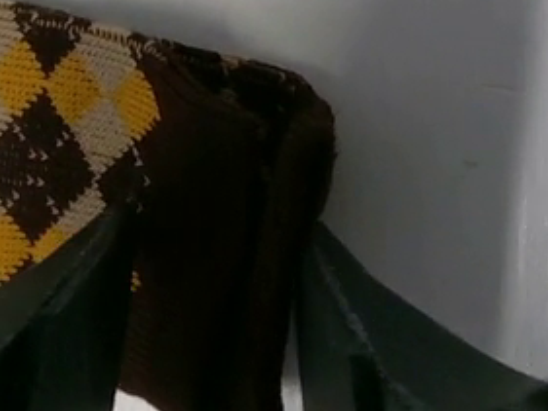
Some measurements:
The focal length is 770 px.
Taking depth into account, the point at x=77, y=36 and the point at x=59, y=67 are 0.8 centimeters apart.
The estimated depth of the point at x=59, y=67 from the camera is 15.1 centimeters.
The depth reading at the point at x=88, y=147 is 15.5 centimeters.
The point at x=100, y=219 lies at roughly 13.6 centimeters from the camera.
